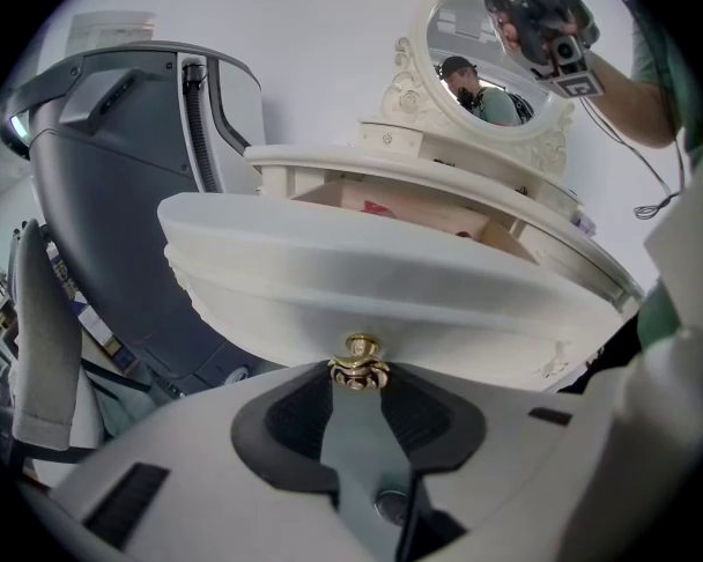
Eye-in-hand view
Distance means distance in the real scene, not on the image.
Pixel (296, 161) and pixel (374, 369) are 29.6 cm apart.
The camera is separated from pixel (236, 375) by 55.1 cm.
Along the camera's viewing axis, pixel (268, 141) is 59.8 cm out.
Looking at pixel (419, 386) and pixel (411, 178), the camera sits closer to pixel (419, 386).
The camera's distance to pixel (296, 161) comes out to 23.6 cm.
